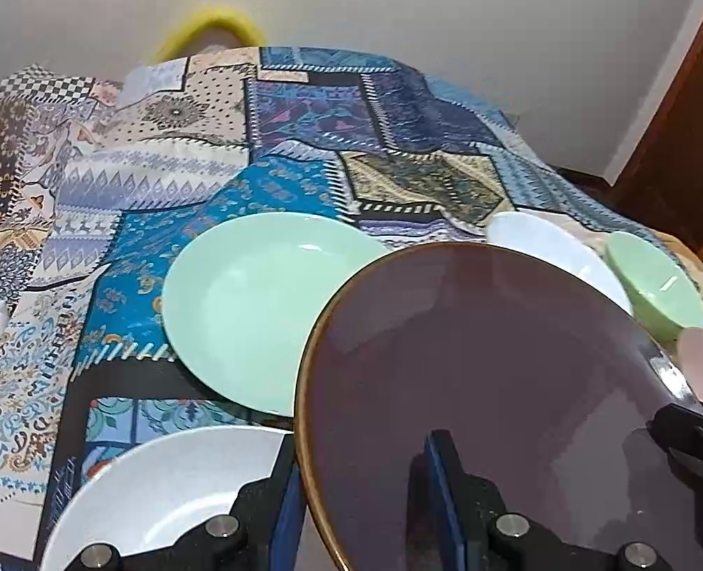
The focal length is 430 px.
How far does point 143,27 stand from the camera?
109.0 cm

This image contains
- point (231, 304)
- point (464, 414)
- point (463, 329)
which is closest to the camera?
point (464, 414)

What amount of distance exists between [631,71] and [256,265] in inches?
89.21

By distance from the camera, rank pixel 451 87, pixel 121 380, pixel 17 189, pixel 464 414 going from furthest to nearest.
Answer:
pixel 451 87
pixel 17 189
pixel 121 380
pixel 464 414

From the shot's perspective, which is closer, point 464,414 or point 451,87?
point 464,414

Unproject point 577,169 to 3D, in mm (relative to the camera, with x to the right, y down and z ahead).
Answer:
(1237, -677, 2097)

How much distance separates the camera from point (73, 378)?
0.23 metres

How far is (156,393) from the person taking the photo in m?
0.22

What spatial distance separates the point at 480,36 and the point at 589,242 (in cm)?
137.4

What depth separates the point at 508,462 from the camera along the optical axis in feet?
0.43

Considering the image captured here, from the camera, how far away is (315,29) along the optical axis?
1.29m

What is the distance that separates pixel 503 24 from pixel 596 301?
167.4 centimetres

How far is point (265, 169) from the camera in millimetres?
415

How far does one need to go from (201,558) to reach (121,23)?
59.71 inches

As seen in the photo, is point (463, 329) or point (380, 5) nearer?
point (463, 329)

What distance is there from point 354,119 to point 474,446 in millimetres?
562

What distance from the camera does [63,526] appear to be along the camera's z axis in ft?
0.45

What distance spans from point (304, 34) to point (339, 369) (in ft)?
4.83

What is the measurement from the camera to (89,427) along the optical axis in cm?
19.6

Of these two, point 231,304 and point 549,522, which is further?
point 231,304

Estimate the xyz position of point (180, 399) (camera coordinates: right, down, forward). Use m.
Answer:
(-0.098, 0.062, 0.224)

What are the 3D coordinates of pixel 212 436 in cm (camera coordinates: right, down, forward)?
(-7.0, 7.3, 19.6)

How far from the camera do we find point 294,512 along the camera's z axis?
0.09 m
